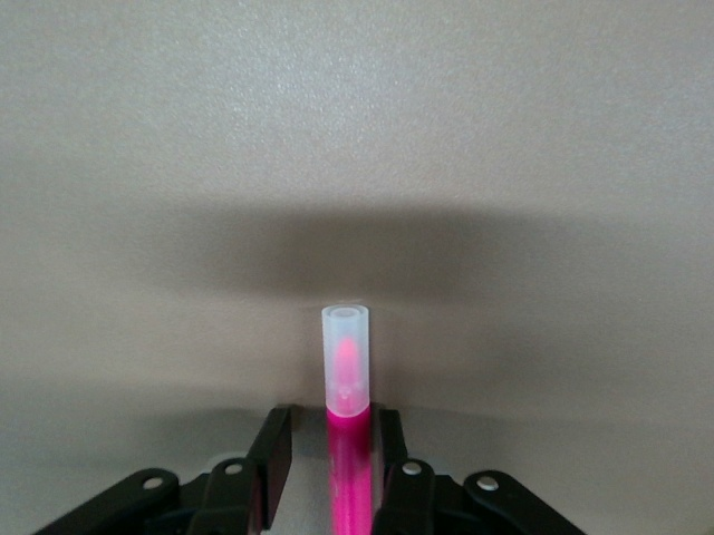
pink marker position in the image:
x=347, y=456
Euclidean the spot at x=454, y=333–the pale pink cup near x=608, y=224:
No pale pink cup in this image.
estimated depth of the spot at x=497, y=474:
11.1 cm.
